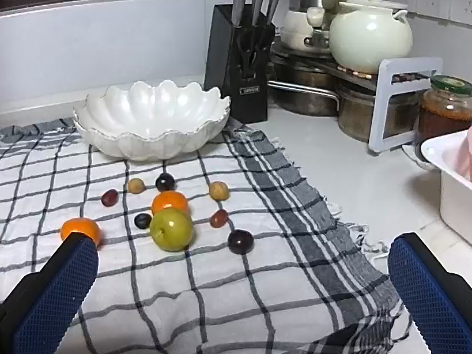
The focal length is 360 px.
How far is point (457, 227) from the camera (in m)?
0.384
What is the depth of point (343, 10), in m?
0.582
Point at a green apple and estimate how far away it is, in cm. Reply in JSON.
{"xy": [172, 227], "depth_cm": 36.1}
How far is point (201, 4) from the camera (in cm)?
78.1
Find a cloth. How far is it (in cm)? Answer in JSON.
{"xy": [201, 347], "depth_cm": 25.7}
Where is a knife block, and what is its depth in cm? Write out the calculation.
Location: (239, 50)
Edge pixels: (234, 117), (243, 15)
Apparent size = sqrt((243 - 234)^2 + (117 - 15)^2) = 102 px
True size ≈ 19.9 cm
Distance from the camera = focal length * true size / apparent size = 360 * 19.9 / 102 = 70.2 cm
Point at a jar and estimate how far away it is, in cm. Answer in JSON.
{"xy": [447, 105], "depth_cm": 51.5}
